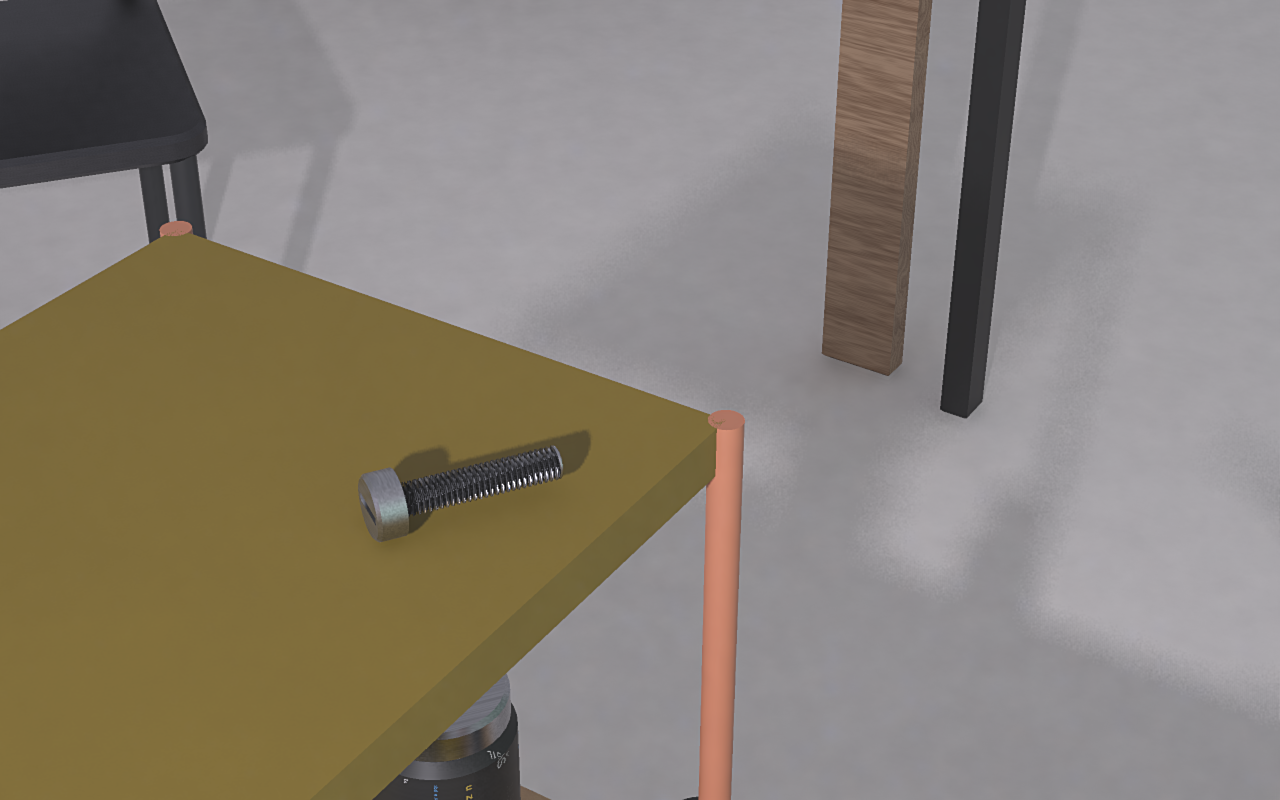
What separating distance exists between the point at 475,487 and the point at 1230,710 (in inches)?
64.54

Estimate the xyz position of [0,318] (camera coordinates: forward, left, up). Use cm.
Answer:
(268.0, 81.3, 10.4)

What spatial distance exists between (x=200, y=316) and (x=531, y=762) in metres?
1.380

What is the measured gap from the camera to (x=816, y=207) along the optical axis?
2941 millimetres

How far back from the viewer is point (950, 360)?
8.074 ft

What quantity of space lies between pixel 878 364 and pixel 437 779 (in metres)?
1.804

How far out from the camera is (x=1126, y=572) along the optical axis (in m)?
2.246

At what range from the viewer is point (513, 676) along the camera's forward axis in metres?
2.100

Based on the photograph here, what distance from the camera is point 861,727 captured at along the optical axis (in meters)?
2.039

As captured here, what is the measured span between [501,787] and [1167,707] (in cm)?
136.8

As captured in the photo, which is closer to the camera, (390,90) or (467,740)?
(467,740)

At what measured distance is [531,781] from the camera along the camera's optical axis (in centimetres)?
197.5

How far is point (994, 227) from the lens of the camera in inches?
93.29

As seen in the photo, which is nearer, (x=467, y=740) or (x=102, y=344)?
(x=102, y=344)

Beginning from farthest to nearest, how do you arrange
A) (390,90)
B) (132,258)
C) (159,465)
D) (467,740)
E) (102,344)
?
1. (390,90)
2. (467,740)
3. (132,258)
4. (102,344)
5. (159,465)

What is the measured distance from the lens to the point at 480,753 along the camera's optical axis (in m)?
0.818

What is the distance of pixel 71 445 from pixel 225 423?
4.4 centimetres

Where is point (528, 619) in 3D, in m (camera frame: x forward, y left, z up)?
(0.550, 0.029, -0.057)

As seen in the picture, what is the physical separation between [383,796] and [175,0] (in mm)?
2938

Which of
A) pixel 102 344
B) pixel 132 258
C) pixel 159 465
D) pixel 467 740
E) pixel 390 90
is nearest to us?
pixel 159 465

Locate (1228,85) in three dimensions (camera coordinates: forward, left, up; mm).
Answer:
(3286, -917, 490)

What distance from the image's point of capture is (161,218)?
2540mm

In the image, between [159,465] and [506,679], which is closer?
[159,465]
